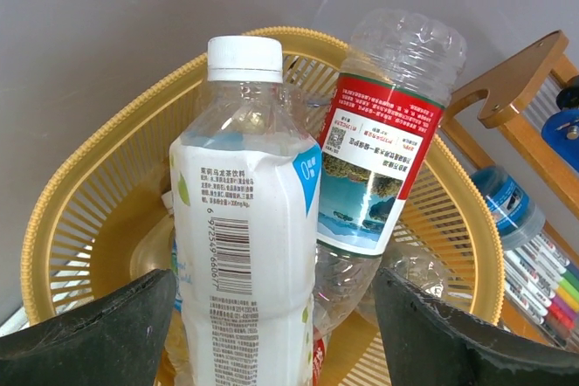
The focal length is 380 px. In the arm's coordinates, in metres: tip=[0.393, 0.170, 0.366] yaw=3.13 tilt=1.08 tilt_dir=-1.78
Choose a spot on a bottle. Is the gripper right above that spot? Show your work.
Bottle: pixel (244, 159)
Where the gripper would land: (274, 274)
Error right in the image: about -0.018 m
Error up in the image: about 0.038 m
Image right, in the arm's axes = (cos(yaw), sin(yaw)) = (cos(3.13), sin(3.13)) = (-1.000, 0.012)
Image up, in the arm's axes = (-sin(yaw), cos(yaw)) = (-0.012, -1.000)
Move = error right * image right + error up * image up = -0.018 * (-1.000, 0.012) + 0.038 * (-0.012, -1.000) = (0.018, -0.038) m
New position = tip + move = (0.393, 0.170) + (0.018, -0.038) = (0.411, 0.132) m
Length of the move = sqrt(0.018^2 + (-0.038)^2) = 0.042 m
Lined up (within 0.02 m)? 0.042 >= 0.02, so no
